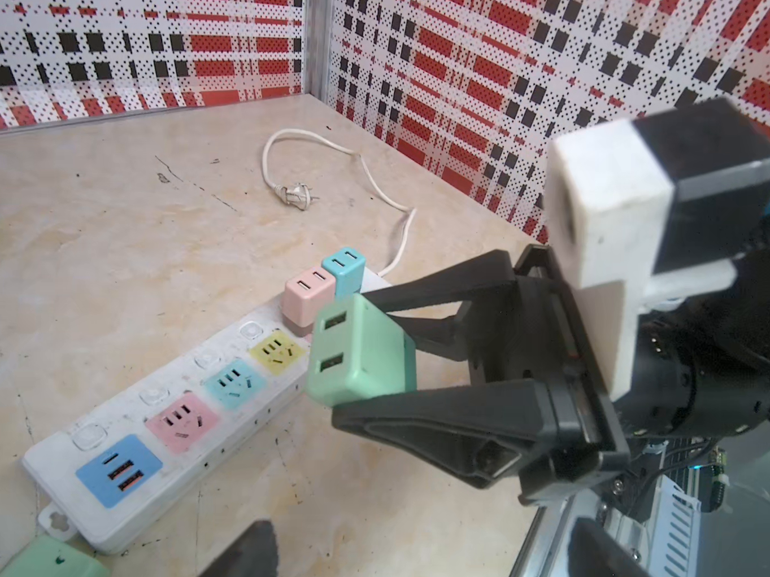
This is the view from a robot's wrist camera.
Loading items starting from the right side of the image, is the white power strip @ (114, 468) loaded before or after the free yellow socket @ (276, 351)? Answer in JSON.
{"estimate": "after"}
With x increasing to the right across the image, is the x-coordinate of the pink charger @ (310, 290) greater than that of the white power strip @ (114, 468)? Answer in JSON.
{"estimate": "yes"}
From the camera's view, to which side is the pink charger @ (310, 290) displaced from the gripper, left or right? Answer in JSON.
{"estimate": "left"}
